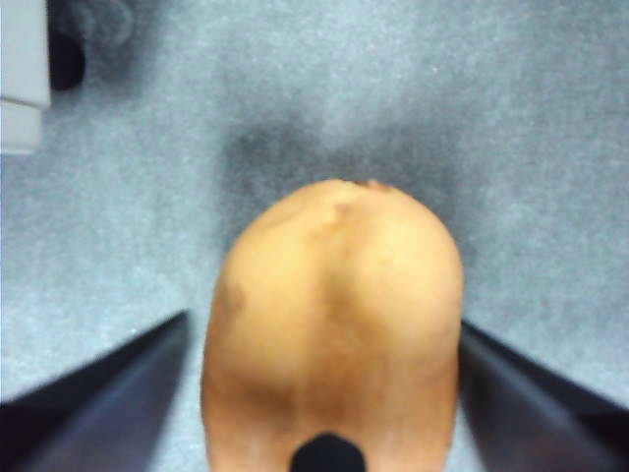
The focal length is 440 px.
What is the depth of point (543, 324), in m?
0.14
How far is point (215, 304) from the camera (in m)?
0.10
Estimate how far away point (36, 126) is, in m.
0.11
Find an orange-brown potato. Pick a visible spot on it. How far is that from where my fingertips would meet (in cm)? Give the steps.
Where the fingertips would meet: at (322, 320), depth ~ 13.4 cm
Orange-brown potato: at (334, 315), depth ~ 8.7 cm
Forward = object depth - fingertip depth = 8.7 - 13.4 = -4.7 cm
Right of the fingertips ~ 0.3 cm
Down from the fingertips ~ -1.0 cm
Total distance = sqrt(forward**2 + right**2 + down**2) = sqrt((-4.7)**2 + 0.3**2 + (-1.0)**2) = 4.8 cm
